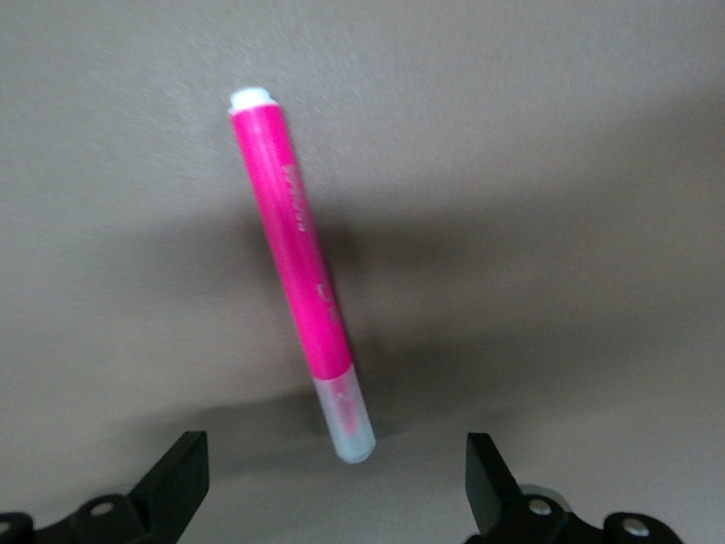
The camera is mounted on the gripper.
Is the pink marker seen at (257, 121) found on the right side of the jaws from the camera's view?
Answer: nope
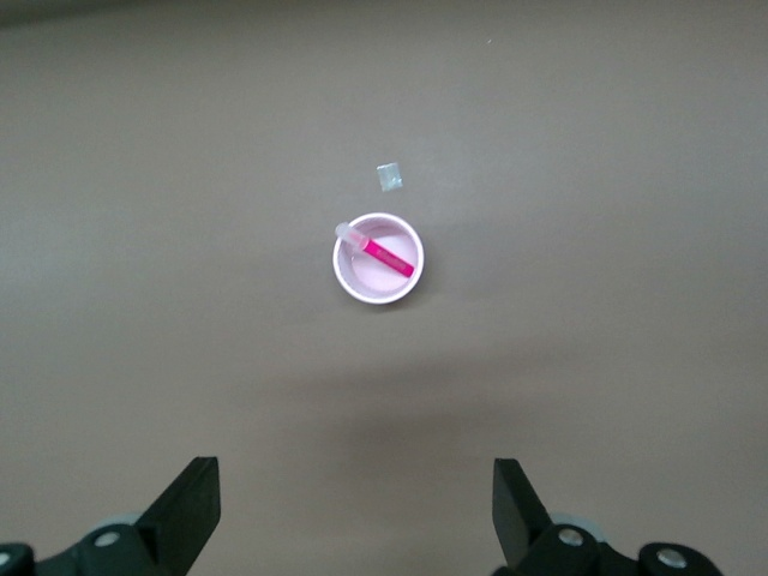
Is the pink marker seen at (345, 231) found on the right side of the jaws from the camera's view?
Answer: nope
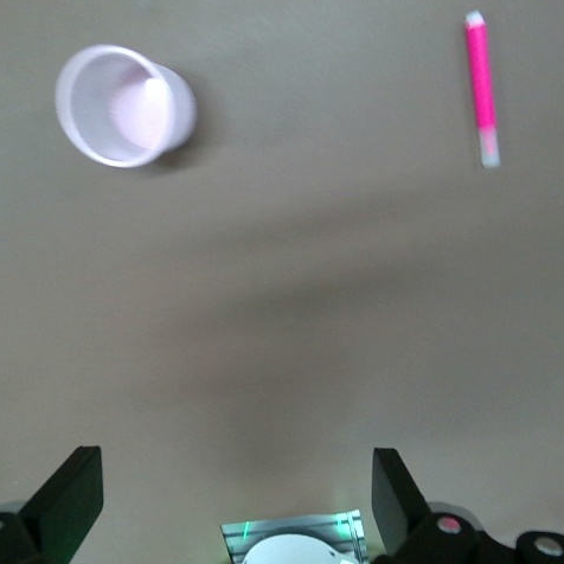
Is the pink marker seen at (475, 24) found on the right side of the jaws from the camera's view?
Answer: yep
